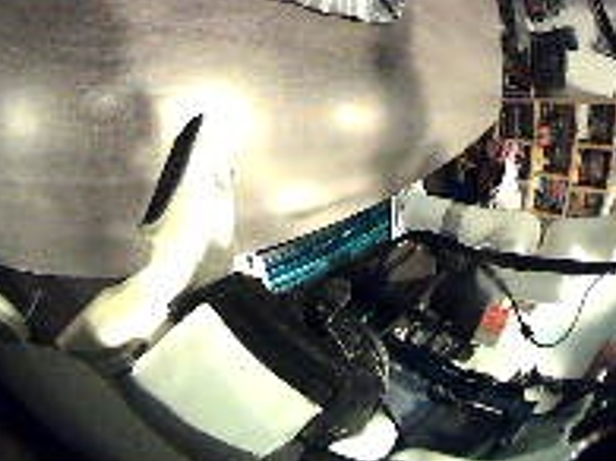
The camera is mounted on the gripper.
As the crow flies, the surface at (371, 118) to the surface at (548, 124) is 234 centimeters.
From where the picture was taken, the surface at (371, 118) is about 32 centimeters away.
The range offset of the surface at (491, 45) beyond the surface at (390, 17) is 26 centimeters.
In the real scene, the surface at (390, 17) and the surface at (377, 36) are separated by 4 centimeters, point to point.
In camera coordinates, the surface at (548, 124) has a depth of 138 centimeters.
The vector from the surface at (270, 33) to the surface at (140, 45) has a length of 13 centimeters.
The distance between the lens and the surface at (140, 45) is 14 centimeters.
